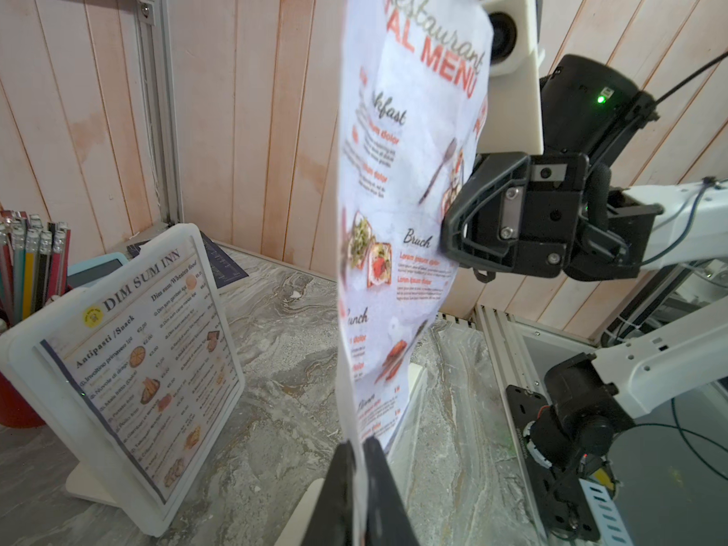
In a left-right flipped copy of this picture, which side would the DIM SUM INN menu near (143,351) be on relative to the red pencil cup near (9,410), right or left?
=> left
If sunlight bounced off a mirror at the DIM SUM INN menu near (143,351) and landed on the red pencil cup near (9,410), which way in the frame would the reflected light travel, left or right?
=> left
